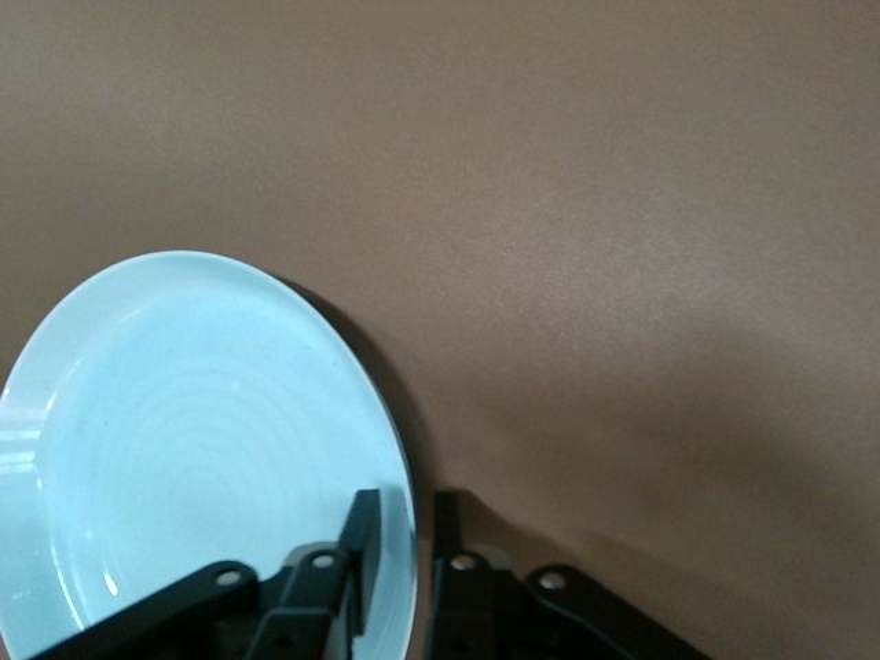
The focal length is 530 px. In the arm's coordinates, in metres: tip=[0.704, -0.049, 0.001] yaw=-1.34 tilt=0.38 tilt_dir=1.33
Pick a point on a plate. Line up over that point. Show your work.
Plate: at (193, 440)
Going straight down, the gripper lands at: (408, 525)
Error right in the picture ≈ -0.083 m
Error up in the picture ≈ 0.024 m
Picture right, in the arm's axes = (cos(yaw), sin(yaw)) = (cos(-1.34), sin(-1.34)) = (0.229, -0.973)
Picture up, in the arm's axes = (-sin(yaw), cos(yaw)) = (0.973, 0.229)
Move = error right × picture right + error up × picture up = -0.083 × (0.229, -0.973) + 0.024 × (0.973, 0.229) = (0.004, 0.086) m
Target = tip + move = (0.704, -0.049) + (0.004, 0.086) = (0.708, 0.037) m
Length of the move = √(0.004² + 0.086²) = 0.086 m
Lined up before the move (within 0.02 m)? 0.086 ≥ 0.02, so no
